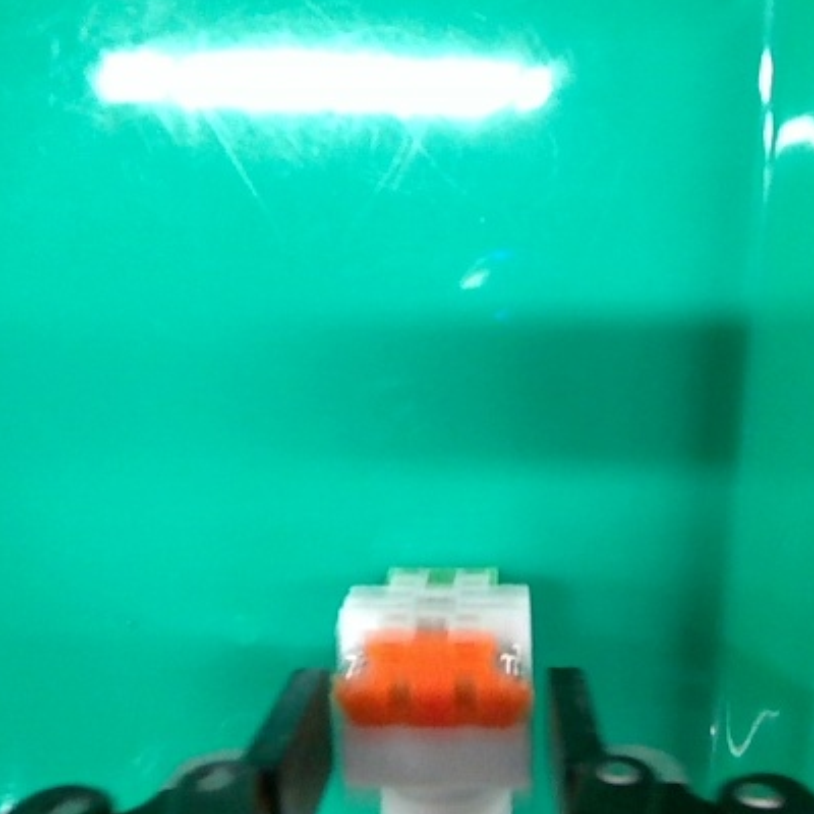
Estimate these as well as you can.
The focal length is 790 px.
> In the image, to point at the white switch located at <436, 696>, up or down for the end effector?
up
